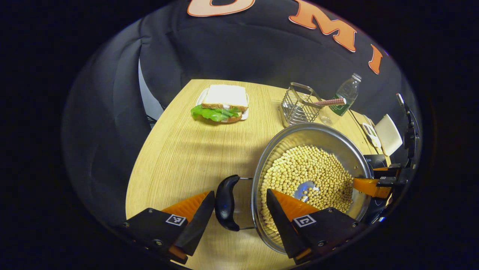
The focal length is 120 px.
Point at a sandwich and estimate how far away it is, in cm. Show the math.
Position in the image: (223, 106)
Opposite edges: (201, 102), (248, 105)
Size in the image = √((248 - 201)² + (105 - 102)²) = 47 px
Real size ≈ 10.6 cm
Depth = focal length × real size / size in the image = 120 × 10.6 / 47 = 27.1 cm
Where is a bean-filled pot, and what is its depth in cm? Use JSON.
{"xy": [313, 134], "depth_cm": 21.0}
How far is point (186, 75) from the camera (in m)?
0.47
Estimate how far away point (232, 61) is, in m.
0.41
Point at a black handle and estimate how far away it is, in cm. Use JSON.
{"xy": [225, 200], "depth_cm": 12.2}
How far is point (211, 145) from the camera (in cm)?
23.5
